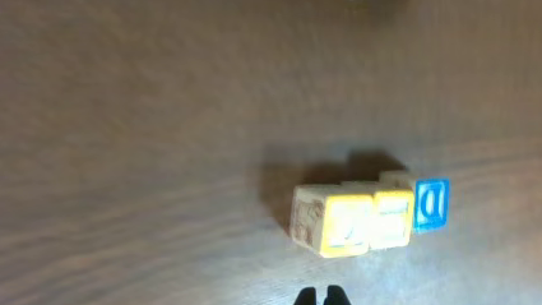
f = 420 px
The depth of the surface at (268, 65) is 0.21 metres.
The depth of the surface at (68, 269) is 0.18 metres.
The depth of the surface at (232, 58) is 0.20 metres.
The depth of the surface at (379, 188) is 0.22 metres.
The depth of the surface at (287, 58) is 0.21 metres.
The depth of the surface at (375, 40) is 0.24 metres.
